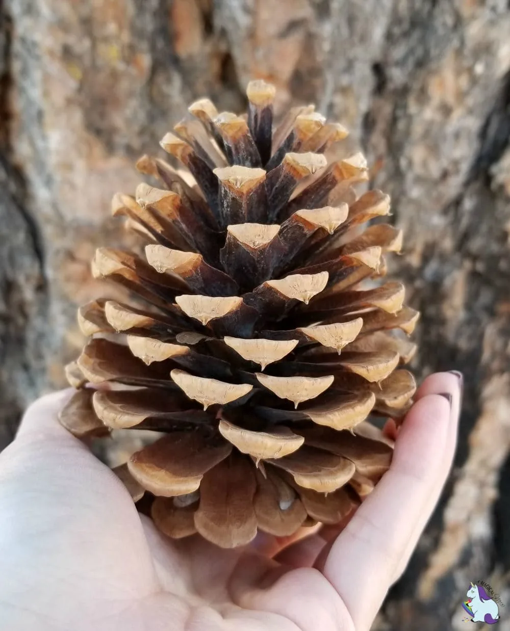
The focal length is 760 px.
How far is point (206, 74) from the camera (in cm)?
28.8
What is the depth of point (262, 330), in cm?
19.8
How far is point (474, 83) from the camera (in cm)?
27.4
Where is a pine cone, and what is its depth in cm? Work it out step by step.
Position in the image: (250, 326)
Endpoints: (234, 545), (265, 84)
Size in the image = √((265 - 234)² + (545 - 84)²) = 462 px
True size ≈ 12.0 cm
Distance = focal length · true size / size in the image = 760 · 12.0 / 462 = 19.7 cm
